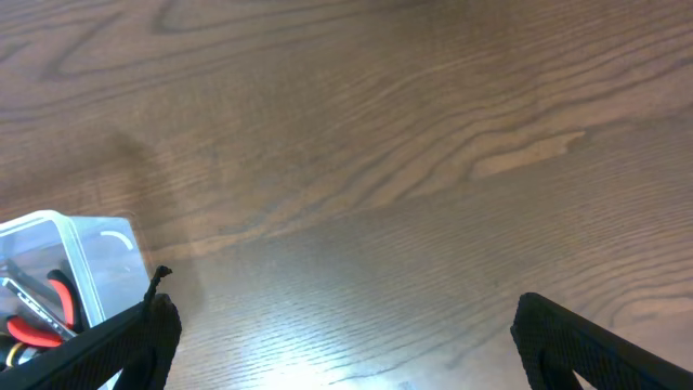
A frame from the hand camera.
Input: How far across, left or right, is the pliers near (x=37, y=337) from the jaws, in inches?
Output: 13.0 inches left.
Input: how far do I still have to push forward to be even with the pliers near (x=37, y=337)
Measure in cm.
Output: Estimated 20.2 centimetres.
